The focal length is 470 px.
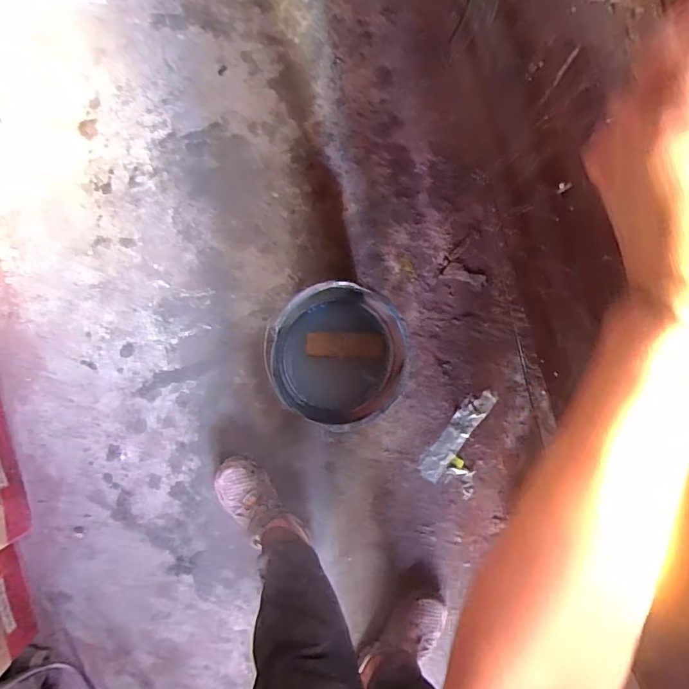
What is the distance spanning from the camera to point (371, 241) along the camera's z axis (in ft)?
3.480

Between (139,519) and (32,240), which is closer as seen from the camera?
(32,240)

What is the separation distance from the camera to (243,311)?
3.327 feet

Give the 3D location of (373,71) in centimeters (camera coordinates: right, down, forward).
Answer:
(6.3, -60.4, 103.0)

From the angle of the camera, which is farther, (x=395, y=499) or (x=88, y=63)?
(x=395, y=499)

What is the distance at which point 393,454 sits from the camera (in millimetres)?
1078

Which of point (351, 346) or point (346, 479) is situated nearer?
point (351, 346)

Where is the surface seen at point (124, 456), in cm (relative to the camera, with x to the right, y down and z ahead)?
(-46.5, 23.7, 98.6)

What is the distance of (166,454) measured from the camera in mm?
1001

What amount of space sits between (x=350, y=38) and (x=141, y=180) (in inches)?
21.47

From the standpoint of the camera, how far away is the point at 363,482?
3.605ft

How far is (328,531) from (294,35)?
1086 mm

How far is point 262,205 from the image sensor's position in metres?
1.004

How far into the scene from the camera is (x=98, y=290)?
36.33 inches

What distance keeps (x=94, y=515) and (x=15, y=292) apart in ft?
1.583

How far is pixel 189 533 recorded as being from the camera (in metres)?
1.033

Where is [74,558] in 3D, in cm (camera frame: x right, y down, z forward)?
(-56.7, 44.9, 98.1)

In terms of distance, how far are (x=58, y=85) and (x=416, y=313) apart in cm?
83.8

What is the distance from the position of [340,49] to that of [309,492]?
0.978 m

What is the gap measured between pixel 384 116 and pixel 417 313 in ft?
1.467

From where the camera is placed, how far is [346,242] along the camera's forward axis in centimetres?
104.9
